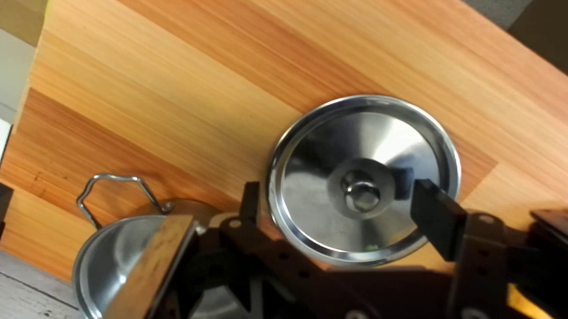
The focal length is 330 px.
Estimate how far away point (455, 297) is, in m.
0.075
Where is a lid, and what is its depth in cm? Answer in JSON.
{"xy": [367, 144], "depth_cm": 15.9}
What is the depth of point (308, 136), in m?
0.160
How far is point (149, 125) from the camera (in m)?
0.164
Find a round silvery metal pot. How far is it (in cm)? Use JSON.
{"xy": [107, 243], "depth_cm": 16.0}
